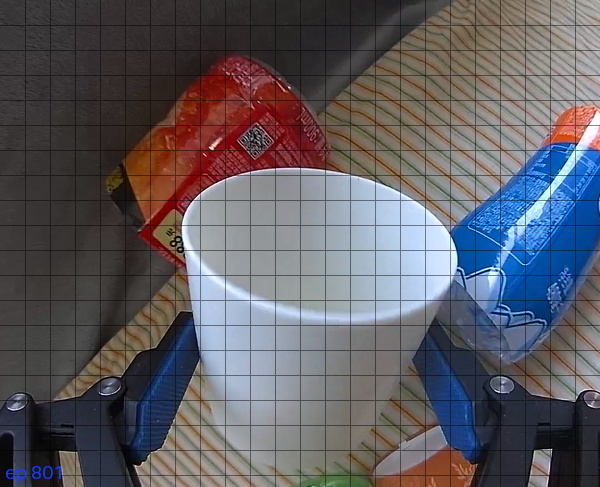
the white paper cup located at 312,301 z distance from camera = 12.3 cm.
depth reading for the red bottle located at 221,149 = 13.4 cm.
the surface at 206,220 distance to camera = 9.3 cm.
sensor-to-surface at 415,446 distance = 11.3 cm.
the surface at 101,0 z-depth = 9.6 cm.
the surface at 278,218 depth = 11.4 cm.
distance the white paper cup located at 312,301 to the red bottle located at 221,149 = 6.9 cm.
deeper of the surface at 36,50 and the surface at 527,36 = The surface at 527,36.
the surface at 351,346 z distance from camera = 6.5 cm.
